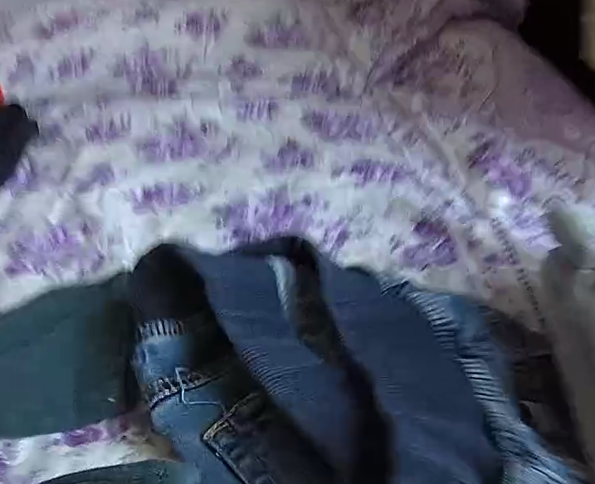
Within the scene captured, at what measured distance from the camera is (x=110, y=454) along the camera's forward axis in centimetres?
19.3

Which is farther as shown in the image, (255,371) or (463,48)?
(463,48)

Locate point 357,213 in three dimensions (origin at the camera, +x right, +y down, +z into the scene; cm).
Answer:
(4.0, -2.0, 34.3)

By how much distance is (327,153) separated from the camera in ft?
1.366

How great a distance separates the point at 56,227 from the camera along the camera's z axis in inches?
13.75

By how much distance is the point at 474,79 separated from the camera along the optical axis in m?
0.498

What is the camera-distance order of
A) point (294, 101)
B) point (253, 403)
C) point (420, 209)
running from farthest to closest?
1. point (294, 101)
2. point (420, 209)
3. point (253, 403)

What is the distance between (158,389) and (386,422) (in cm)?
9.5

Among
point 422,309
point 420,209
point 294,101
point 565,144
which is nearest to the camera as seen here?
point 422,309

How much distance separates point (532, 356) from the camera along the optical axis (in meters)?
0.204

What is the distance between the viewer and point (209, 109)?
1.580 feet

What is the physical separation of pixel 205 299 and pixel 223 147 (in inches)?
9.39

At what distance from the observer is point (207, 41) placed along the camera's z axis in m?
0.560

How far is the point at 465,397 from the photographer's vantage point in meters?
0.172

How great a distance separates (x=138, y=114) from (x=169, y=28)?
14.7 centimetres

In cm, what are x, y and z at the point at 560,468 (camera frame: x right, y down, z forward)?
(9.0, 6.4, 13.9)

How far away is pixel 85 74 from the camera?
536 mm

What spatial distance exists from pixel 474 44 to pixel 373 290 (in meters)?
0.410

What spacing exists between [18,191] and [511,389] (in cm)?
41.4

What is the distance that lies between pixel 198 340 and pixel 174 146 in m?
0.262

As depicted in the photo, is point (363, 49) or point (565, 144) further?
point (363, 49)

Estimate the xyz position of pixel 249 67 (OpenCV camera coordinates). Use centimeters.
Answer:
(-4.2, -19.2, 53.6)

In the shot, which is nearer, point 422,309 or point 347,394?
point 347,394
